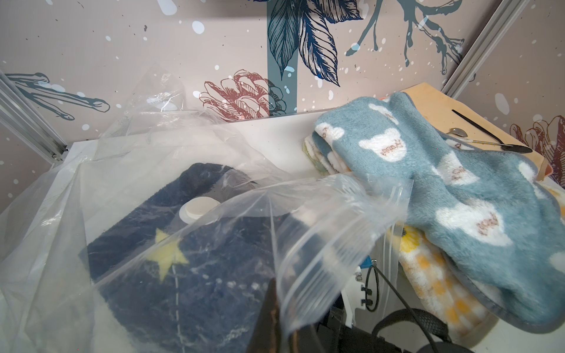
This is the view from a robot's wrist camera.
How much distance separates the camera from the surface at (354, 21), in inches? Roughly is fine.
I'd say 20 in.

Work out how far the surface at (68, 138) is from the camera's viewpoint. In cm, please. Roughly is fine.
50 cm from the camera.

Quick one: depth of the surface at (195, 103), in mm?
Estimated at 529 mm.

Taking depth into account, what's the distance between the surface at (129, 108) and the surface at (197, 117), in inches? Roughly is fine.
Approximately 6 in.

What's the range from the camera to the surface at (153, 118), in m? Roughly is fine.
It's about 0.50 m away.

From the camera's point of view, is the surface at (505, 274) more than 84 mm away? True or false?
True.

